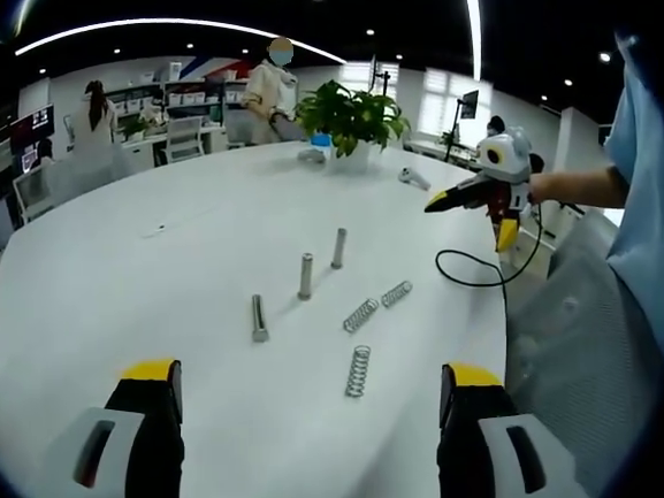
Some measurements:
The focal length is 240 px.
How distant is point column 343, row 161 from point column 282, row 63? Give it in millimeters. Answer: 1129 millimeters
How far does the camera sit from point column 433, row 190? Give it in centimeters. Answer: 81 centimeters
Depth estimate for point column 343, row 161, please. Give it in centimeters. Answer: 81 centimeters
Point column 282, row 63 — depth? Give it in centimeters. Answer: 128 centimeters
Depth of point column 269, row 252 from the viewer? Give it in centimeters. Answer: 36 centimeters
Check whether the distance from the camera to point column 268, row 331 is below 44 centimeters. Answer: Yes
